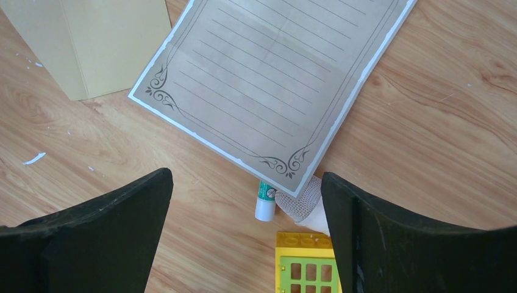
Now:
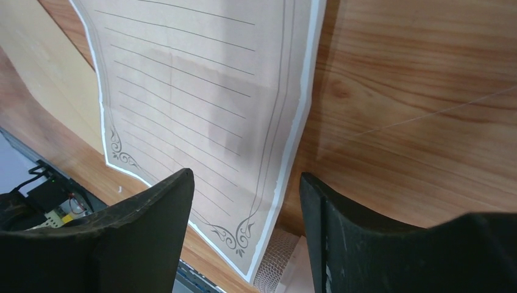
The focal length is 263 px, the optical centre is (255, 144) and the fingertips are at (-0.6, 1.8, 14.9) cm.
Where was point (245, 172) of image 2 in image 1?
[311, 115]
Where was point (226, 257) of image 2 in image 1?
[272, 181]
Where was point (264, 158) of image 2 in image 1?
[331, 105]
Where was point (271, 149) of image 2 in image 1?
[338, 100]
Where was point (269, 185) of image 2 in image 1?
[328, 124]
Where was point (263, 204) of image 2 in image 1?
[319, 137]
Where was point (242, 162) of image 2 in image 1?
[312, 108]
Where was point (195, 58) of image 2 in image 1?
[298, 42]
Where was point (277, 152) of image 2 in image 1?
[341, 103]
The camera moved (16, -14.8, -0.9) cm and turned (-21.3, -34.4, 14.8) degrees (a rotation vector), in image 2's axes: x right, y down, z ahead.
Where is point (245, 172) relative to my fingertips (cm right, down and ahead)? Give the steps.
Same point in image 1: (311, 115)
Lens distortion: small
Without the rotation = (311, 115) rotated by (21.3, 34.4, -14.8) degrees = (529, -89)
Shift in x = 529 - 245 = 284 px
Pixels from centre = 529 - 255 = 274 px
Depth = (focal length * move right - pixels from centre * move ahead) / shift = (263 * 16 - 274 * (-0.9)) / 284 = (4208 - (-246.6)) / 284 = 4454.6 / 284 = 15.7 cm
Right of the camera = (x - centre x) * depth / focal length = (245 - 255) * 15.7 / 263 = -0.6 cm
Down from the camera = (y - centre y) * depth / focal length = (172 - 144) * 15.7 / 263 = 1.7 cm
Offset = (right, down, depth) - fingertips = (-0.6, 1.7, 15.7) - (-0.6, 1.8, 14.9) = (0.0, -0.1, 0.8) cm
Is that point where the fingertips would close? maybe
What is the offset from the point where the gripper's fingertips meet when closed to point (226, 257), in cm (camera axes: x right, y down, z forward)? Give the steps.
Same point in image 1: (272, 181)
Lens distortion: small
Without the rotation = (272, 181) rotated by (21.3, 34.4, -14.8) degrees = (462, 43)
Shift in x = 462 - 226 = 236 px
Pixels from centre = 462 - 255 = 207 px
Depth = (focal length * move right - pixels from centre * move ahead) / shift = (263 * 16 - 207 * (-0.9)) / 236 = (4208 - (-186.3)) / 236 = 4394.3 / 236 = 18.6 cm
Right of the camera = (x - centre x) * depth / focal length = (226 - 255) * 18.6 / 263 = -2.1 cm
Down from the camera = (y - centre y) * depth / focal length = (257 - 144) * 18.6 / 263 = 8.0 cm
Offset = (right, down, depth) - fingertips = (-2.1, 8.0, 18.6) - (-0.6, 1.8, 14.9) = (-1.5, 6.2, 3.7) cm
Is that point where the fingertips would close? no
